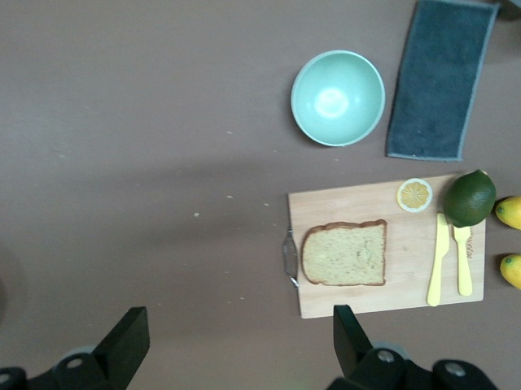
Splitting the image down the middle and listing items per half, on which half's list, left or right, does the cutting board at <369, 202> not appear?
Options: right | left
left

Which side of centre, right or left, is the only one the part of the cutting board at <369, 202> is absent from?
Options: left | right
left

